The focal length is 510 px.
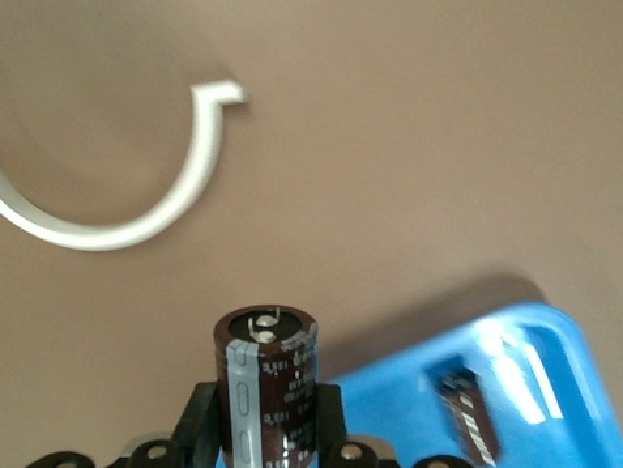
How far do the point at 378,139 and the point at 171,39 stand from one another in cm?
14.3

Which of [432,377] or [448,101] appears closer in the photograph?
[448,101]

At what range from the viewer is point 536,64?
31.4 centimetres

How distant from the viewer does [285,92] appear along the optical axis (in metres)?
0.32

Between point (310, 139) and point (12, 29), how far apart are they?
19.9 centimetres

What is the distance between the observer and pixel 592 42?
1.020 ft

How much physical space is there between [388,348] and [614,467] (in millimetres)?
167

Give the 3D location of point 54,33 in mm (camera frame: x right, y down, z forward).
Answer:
(-161, -125, 311)

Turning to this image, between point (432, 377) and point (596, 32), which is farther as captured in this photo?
point (432, 377)

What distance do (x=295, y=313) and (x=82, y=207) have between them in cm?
24.2

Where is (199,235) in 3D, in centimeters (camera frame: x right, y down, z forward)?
(-7.6, 0.1, 34.0)

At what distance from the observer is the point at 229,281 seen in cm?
34.7

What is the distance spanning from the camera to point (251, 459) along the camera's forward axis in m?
0.14

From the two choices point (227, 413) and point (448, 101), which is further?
point (448, 101)

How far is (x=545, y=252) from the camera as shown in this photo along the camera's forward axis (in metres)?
0.34

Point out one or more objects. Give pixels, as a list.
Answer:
- white half-ring clamp [92,237]

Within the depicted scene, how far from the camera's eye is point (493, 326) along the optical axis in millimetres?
318

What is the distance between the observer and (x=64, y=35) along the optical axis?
31.1 cm
